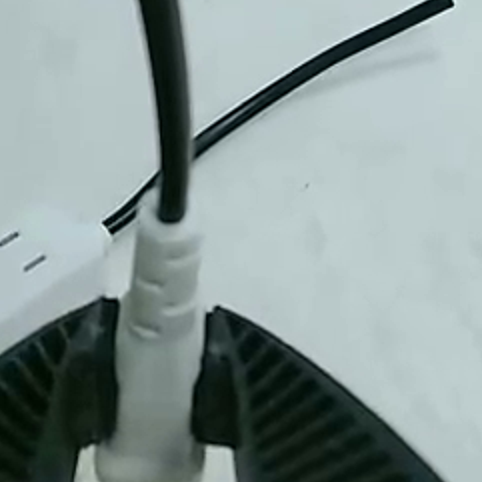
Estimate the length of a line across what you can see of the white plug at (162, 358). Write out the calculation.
Real size ≈ 1.2 cm
Edges: (117, 357), (201, 359)
Size in pixels = √((201 − 117)² + (359 − 357)²) = 84 px
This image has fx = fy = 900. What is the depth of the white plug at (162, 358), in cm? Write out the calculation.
Distance = focal length × real size / size in pixels = 900 × 1.2 / 84 = 12.9 cm
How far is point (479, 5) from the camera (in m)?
0.308
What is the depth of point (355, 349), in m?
0.240
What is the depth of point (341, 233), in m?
0.262
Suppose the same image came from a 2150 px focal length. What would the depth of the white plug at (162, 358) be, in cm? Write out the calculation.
Distance = focal length × real size / size in pixels = 2150 × 1.2 / 84 = 30.7 cm
